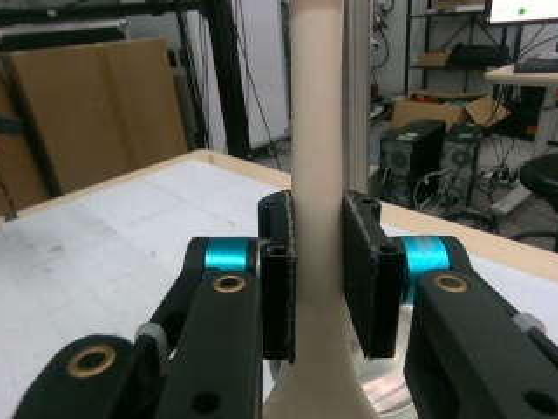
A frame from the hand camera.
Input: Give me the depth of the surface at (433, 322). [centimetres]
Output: 6.0 centimetres, roughly.
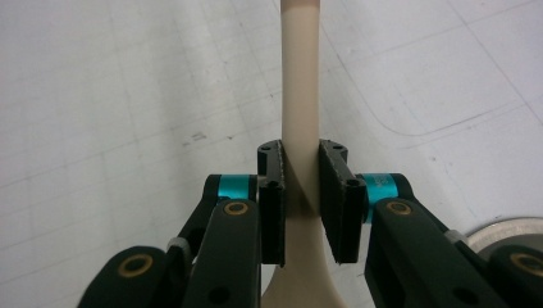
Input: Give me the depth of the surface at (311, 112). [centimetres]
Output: 10.0 centimetres, roughly.
